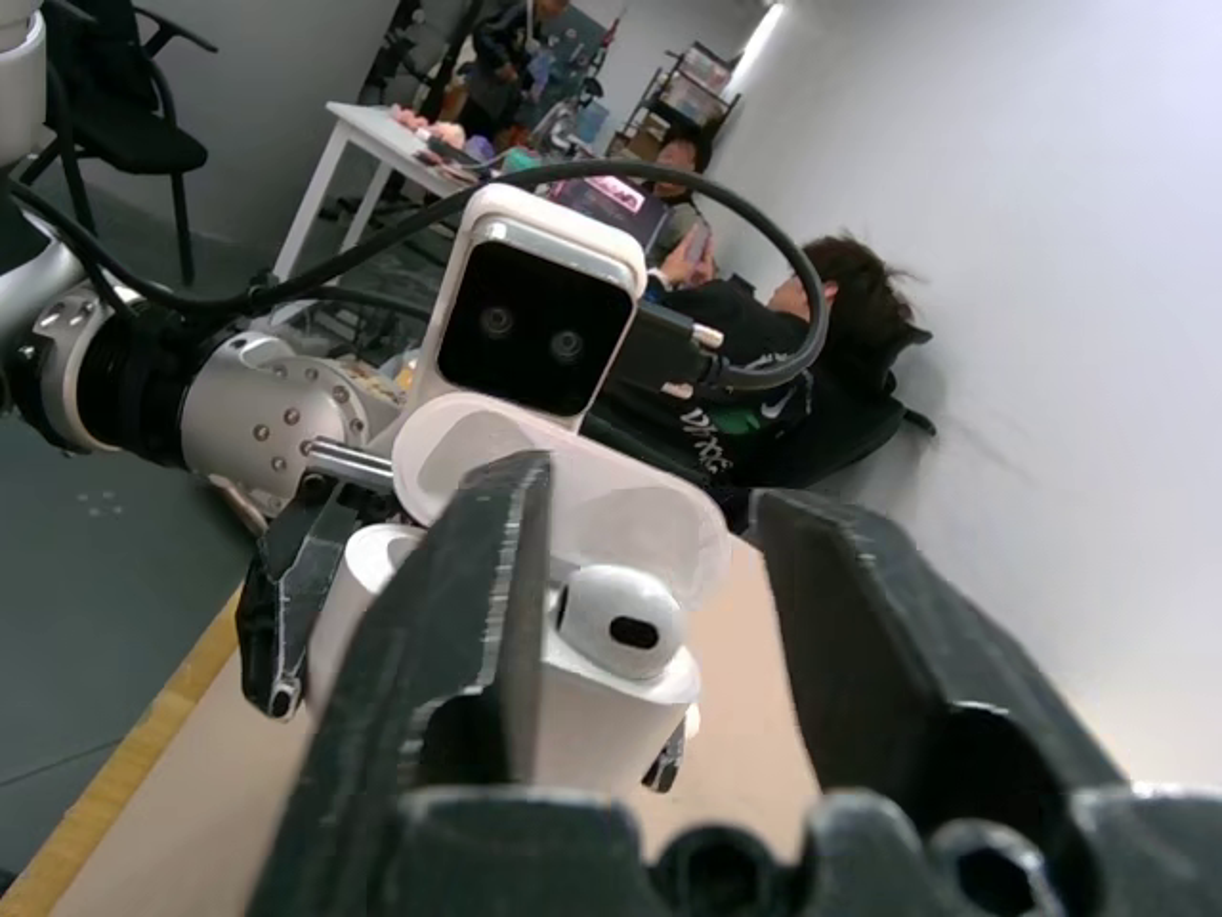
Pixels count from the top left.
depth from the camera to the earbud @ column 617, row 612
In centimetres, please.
Somewhere near 10.3 cm.

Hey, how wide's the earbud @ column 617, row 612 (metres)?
0.017 m or so.

